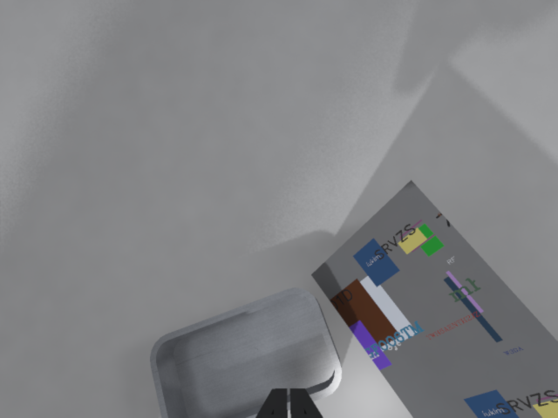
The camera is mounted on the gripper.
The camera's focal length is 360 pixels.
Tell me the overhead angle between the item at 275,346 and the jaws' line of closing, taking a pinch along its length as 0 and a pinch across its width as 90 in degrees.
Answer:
18
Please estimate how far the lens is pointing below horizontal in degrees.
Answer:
72
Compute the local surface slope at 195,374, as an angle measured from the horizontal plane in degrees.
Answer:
0
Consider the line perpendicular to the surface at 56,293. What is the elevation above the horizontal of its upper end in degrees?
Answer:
90
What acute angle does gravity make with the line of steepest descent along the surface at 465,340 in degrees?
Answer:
41
